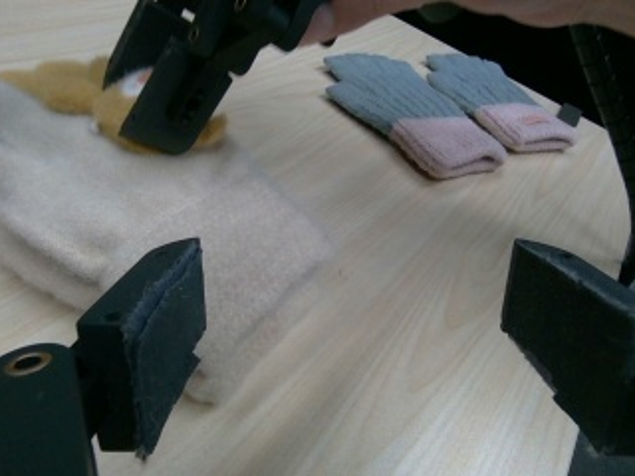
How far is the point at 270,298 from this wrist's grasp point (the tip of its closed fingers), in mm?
59

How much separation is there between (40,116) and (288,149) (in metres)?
0.14

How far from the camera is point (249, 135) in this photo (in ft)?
0.90

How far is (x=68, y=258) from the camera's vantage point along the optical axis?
0.15 m

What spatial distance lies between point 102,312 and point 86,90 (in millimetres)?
143

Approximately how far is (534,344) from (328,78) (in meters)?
0.31

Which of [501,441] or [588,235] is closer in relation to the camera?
[501,441]

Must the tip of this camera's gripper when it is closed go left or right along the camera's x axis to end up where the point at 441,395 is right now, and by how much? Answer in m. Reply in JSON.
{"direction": "right", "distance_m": 0.043}

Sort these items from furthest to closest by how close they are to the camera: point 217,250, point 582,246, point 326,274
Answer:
point 582,246 > point 326,274 > point 217,250

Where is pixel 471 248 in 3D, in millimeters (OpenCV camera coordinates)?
(90, 6, 253)

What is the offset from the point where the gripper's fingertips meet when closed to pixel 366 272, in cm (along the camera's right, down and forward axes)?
(1.5, 1.0, 10.6)

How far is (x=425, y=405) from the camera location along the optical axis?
17.7 centimetres

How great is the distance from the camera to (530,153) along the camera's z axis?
0.36 meters

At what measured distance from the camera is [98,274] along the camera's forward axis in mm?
150

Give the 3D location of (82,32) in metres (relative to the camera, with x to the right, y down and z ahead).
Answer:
(-0.170, -0.149, 0.310)

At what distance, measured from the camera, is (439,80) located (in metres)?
0.39

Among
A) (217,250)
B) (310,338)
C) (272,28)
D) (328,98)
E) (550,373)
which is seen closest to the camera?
(550,373)

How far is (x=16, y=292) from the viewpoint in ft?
0.55

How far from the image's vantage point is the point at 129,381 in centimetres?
6.7

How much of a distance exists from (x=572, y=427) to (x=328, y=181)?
175 mm

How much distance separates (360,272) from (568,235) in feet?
0.54

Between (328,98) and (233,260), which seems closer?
(233,260)

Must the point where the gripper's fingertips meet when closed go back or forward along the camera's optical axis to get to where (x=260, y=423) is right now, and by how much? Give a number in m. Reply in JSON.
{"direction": "forward", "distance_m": 0.043}

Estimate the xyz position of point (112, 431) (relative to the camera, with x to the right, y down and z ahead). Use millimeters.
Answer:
(-34, 32, 70)

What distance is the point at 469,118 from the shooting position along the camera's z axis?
13.31 inches

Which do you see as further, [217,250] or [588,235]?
[588,235]

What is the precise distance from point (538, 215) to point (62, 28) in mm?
362
